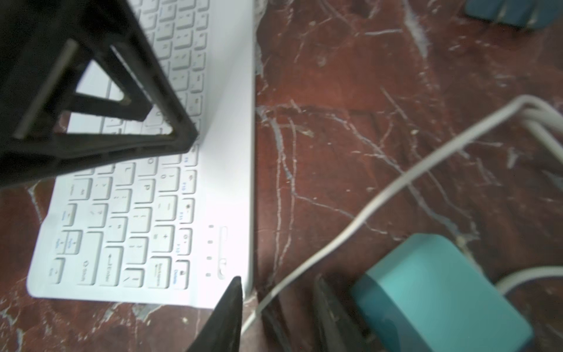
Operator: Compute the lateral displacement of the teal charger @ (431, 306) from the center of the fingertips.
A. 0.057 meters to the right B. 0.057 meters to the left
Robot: A. 0.057 meters to the right
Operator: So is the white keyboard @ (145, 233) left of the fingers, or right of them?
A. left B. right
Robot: A. left
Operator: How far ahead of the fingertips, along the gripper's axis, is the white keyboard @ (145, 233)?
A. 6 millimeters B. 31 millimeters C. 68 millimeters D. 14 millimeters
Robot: B. 31 millimeters
